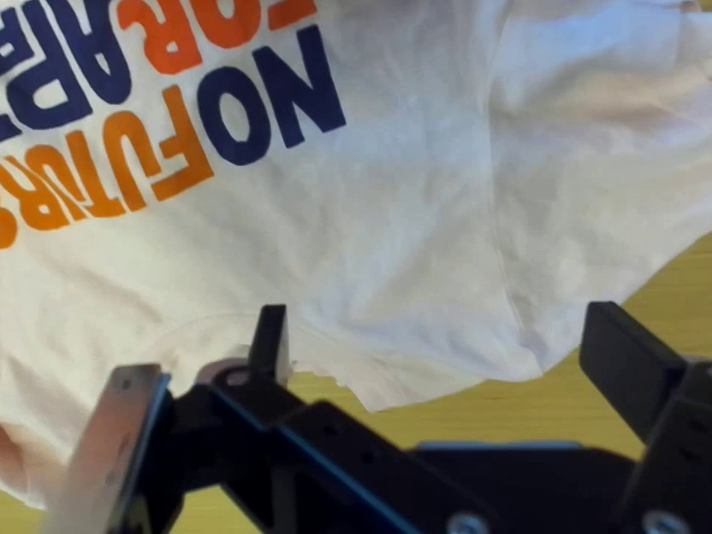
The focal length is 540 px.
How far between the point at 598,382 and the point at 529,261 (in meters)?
0.121

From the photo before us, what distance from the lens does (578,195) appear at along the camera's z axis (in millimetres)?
258

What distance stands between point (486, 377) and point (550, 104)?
0.140 meters

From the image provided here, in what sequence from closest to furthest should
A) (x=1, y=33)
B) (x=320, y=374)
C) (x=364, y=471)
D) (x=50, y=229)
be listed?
(x=364, y=471) < (x=1, y=33) < (x=50, y=229) < (x=320, y=374)

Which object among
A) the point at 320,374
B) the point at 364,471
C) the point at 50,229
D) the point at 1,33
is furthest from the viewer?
the point at 320,374

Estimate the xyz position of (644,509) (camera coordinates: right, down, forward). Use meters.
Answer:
(0.038, 0.032, 0.073)

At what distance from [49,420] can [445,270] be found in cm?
22.4

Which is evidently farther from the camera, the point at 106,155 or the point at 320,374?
the point at 320,374

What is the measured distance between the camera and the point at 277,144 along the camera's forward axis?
0.808 ft

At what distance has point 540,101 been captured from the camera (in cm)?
24.2

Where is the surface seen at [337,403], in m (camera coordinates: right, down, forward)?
(-0.010, 0.076, 0.305)

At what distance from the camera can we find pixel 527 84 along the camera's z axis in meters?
0.239

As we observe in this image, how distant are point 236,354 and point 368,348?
70 mm

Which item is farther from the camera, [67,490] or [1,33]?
[1,33]

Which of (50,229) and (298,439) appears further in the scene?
(50,229)

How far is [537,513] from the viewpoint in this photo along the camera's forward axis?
0.270ft

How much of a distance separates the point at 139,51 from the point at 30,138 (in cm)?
6.5

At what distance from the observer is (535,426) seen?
309mm

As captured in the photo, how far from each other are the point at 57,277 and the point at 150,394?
0.184m

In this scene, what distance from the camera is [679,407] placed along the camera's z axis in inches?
3.91

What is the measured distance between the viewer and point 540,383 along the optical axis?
297mm

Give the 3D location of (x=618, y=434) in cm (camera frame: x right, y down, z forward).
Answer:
(14.7, 9.5, 31.1)

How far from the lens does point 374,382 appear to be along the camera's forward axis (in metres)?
0.293
